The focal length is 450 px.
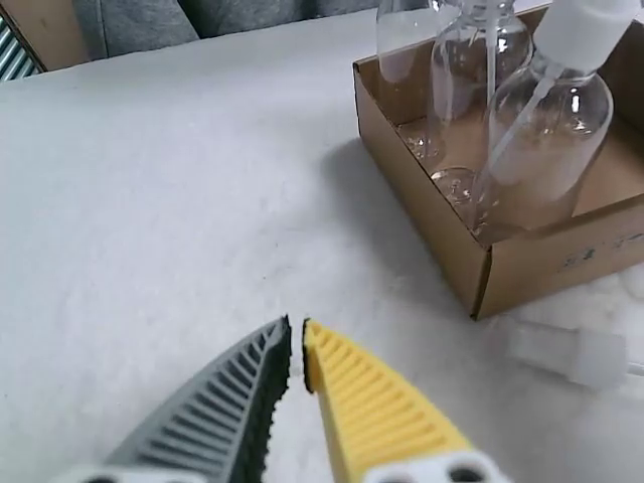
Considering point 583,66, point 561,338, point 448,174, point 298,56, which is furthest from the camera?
point 298,56

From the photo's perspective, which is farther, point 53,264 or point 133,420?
point 53,264

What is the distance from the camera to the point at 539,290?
8.03 inches

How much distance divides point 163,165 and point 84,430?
0.173m

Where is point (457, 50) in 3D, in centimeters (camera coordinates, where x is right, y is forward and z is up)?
(5.8, 19.6, 8.3)

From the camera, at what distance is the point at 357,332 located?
0.212 m

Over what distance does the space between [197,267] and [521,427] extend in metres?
0.173

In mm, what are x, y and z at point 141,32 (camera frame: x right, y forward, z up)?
(-157, 393, 182)

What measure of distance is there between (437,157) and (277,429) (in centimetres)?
16.7

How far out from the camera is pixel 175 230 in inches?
10.53

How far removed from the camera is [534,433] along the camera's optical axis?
17.6cm

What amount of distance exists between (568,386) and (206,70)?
0.342 metres

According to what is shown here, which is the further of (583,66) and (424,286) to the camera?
(424,286)

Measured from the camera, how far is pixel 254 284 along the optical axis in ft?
0.776

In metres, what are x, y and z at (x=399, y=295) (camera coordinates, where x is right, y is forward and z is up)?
(0.037, 0.222, -0.025)

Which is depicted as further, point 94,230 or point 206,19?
point 206,19

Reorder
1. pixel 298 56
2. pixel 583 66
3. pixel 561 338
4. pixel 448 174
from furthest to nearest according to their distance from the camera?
1. pixel 298 56
2. pixel 448 174
3. pixel 561 338
4. pixel 583 66

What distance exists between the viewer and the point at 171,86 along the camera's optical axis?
14.60 inches

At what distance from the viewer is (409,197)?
241 mm

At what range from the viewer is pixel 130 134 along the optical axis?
0.335 m

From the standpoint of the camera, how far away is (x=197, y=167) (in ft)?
0.990

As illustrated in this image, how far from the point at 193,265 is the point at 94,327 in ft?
0.189

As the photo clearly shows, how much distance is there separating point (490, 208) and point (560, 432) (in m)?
0.094
